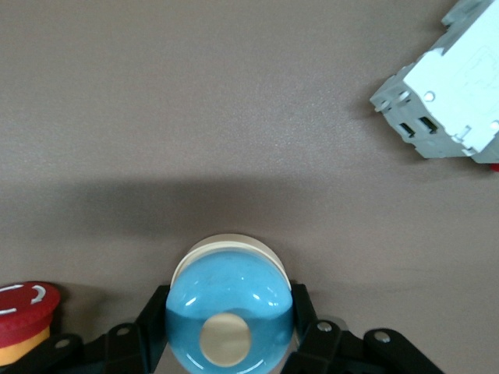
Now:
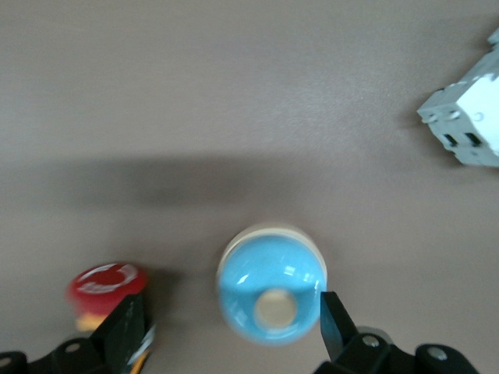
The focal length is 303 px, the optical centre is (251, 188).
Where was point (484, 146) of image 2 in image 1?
[441, 131]
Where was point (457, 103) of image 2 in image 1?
[404, 81]
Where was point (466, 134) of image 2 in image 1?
[421, 119]
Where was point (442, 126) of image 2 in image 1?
[396, 114]
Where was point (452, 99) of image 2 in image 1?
[400, 78]
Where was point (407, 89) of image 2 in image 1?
[357, 76]
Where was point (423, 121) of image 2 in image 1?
[376, 109]
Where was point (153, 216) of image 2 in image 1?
[76, 226]
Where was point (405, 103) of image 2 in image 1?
[356, 91]
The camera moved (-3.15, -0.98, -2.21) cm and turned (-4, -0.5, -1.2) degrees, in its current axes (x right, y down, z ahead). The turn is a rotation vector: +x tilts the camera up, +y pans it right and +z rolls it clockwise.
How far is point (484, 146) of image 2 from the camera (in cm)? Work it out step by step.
Same point in image 1: (441, 131)
Lens distortion: small
With the camera's turn undone = (441, 131) rotated by (4, 0.5, 1.2) degrees = (449, 113)
Parallax in x = 449 − 484 = -35 px
Pixels from centre = 449 − 251 = 198 px
Depth = (focal length × move right − pixels from centre × move ahead) / parallax = (303 × (-3.15) − 198 × (-2.21)) / (-35) = (-954.45 − (-437.58)) / (-35) = -516.87 / (-35) = 14.8 cm
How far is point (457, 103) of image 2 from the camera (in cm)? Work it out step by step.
Same point in image 1: (404, 81)
Lens distortion: small
With the camera's turn undone = (404, 81) rotated by (4, 0.5, 1.2) degrees = (414, 59)
Parallax in y = 59 − 103 = -44 px
Pixels from centre = 59 − 188 = -129 px
Depth = (focal length × move down − pixels from centre × move ahead) / parallax = (303 × (-0.98) − (-129) × (-2.21)) / (-44) = (-296.94 − 285.09) / (-44) = -582.03 / (-44) = 13.2 cm
